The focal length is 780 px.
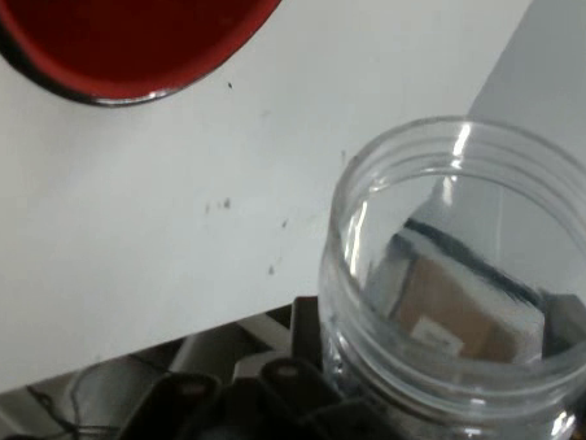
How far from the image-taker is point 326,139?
1.777ft

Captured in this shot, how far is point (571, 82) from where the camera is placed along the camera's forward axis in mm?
1079

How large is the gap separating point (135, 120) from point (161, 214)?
0.242 feet

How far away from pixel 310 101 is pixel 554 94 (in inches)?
27.75

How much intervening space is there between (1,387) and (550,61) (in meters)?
0.912

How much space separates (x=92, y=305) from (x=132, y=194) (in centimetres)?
6.8

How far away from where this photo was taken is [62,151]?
1.086 ft

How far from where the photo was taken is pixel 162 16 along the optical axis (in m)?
0.273

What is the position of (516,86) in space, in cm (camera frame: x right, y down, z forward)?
(31.9, -19.1, 111.7)

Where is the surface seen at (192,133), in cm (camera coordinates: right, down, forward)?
(-5.1, -4.4, 40.2)

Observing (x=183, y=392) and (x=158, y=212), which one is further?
(x=158, y=212)

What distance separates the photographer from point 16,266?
13.66 inches

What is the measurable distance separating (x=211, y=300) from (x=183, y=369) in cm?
88.7

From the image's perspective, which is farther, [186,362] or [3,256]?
[186,362]

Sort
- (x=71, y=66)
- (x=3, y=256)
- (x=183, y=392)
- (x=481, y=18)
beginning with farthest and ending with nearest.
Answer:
1. (x=481, y=18)
2. (x=3, y=256)
3. (x=71, y=66)
4. (x=183, y=392)

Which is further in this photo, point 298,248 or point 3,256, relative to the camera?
point 298,248

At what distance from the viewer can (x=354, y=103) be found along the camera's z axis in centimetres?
54.8

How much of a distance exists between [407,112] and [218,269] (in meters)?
0.230

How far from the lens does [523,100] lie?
1.115 meters

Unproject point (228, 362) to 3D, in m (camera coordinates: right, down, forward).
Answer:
(-0.121, 0.270, 1.479)

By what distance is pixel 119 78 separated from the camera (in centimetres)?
24.5

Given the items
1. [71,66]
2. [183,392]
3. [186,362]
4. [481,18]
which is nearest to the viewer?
[183,392]

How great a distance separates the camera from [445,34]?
0.622 meters
